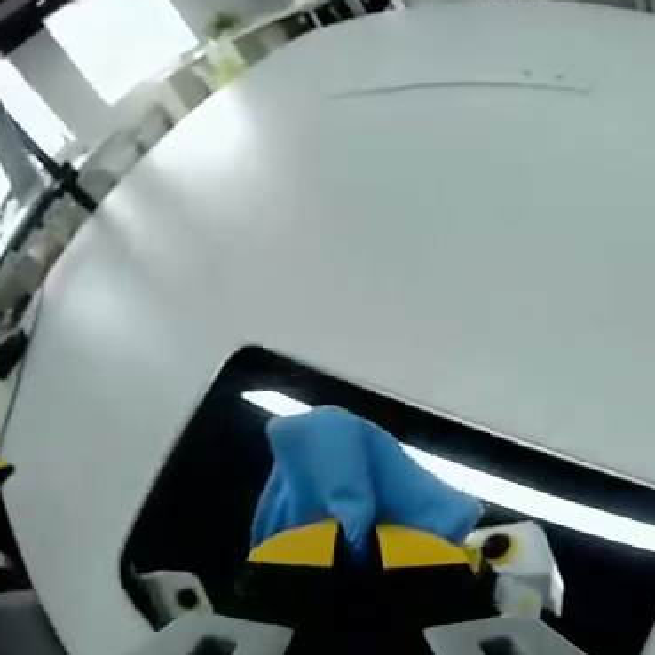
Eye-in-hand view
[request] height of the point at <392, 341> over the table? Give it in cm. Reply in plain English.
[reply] The point at <392, 341> is 0.0 centimeters above the table.
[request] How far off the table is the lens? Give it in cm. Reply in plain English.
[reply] The camera is 14.2 centimeters above the table.
